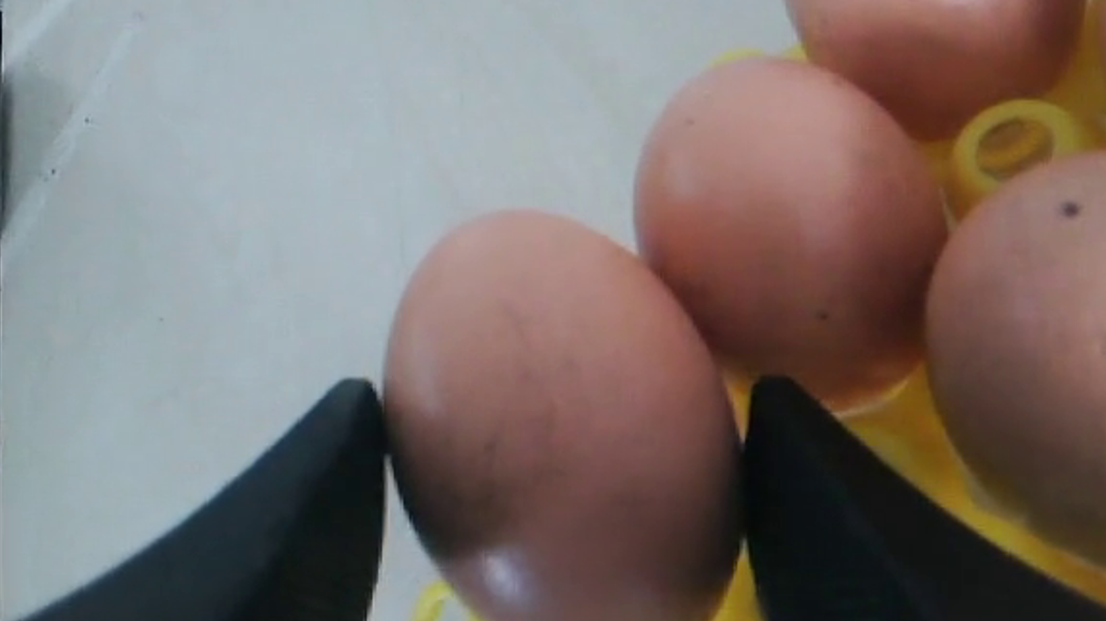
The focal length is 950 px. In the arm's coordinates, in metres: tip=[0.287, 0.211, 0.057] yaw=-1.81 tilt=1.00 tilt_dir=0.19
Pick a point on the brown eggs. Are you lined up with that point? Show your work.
Brown eggs: pixel (792, 220)
Where the gripper would land if lowered straight down: (570, 443)
Gap right in the picture ~ 0.031 m
Gap up in the picture ~ 0.025 m
Picture right, in the arm's axes = (cos(yaw), sin(yaw)) = (cos(-1.81), sin(-1.81)) = (-0.237, -0.972)
Picture up, in the arm's axes = (-sin(yaw), cos(yaw)) = (0.972, -0.237)
Move = gap right * picture right + gap up * picture up = 0.031 * (-0.237, -0.972) + 0.025 * (0.972, -0.237) = (0.017, -0.036) m
Goal = tip + move = (0.287, 0.211) + (0.017, -0.036) = (0.304, 0.175) m
Distance to move = sqrt(0.017**2 + (-0.036)**2) = 0.040 m
Lined up (within 0.02 m)? 0.040 >= 0.02, so no
